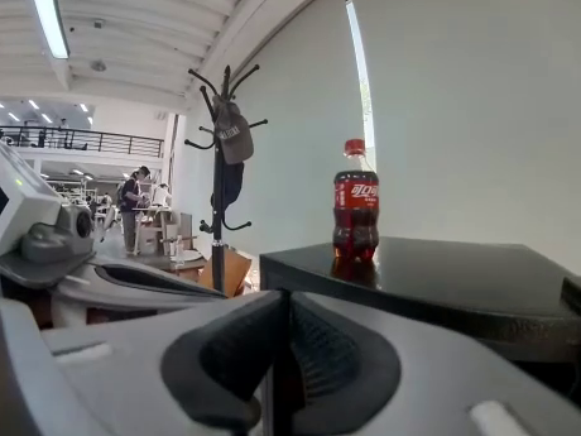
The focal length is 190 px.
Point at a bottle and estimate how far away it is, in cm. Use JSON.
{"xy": [358, 200], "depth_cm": 22.5}
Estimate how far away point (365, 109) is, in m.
0.75
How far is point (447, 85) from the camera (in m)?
0.49
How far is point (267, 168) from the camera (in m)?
1.29
